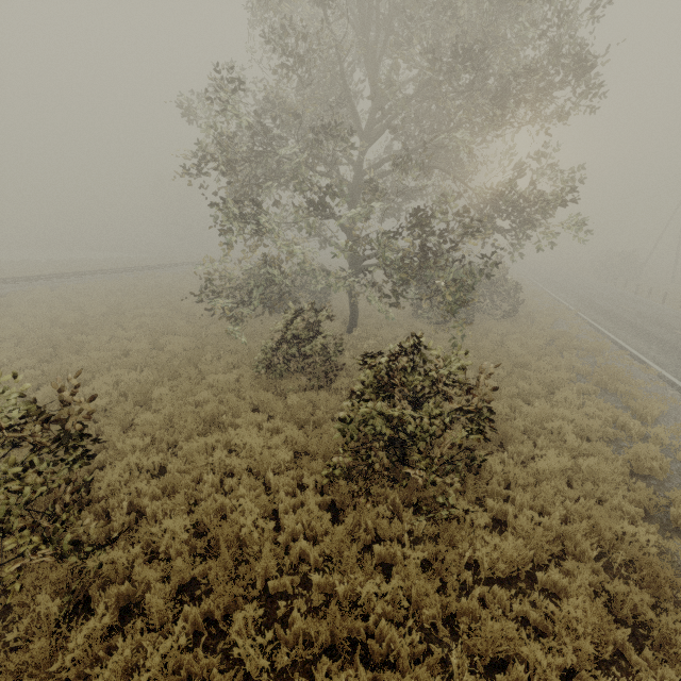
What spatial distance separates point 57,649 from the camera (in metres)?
3.94

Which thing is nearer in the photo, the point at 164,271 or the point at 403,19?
the point at 403,19

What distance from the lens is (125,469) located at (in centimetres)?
680

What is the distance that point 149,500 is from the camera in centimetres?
632

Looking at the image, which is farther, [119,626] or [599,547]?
[599,547]

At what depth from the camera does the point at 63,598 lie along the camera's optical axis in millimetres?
4484

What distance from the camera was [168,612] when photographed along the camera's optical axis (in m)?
4.45

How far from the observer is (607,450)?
26.2 ft

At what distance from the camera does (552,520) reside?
19.5 ft

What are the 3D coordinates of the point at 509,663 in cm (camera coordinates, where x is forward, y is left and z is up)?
(427, -212, -405)

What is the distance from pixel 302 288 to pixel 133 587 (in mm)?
17154

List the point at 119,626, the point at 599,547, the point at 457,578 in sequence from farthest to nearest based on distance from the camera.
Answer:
1. the point at 599,547
2. the point at 457,578
3. the point at 119,626

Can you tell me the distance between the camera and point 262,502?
6090mm

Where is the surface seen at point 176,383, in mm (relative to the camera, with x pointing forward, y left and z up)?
(10133, 4892, -1282)

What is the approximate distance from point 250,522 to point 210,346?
31.4ft

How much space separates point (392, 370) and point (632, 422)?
7.31m

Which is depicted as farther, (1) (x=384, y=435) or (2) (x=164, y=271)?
(2) (x=164, y=271)

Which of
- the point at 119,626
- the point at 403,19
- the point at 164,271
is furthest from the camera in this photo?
the point at 164,271

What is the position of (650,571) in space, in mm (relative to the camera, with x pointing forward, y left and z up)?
(4988, -4544, -3390)
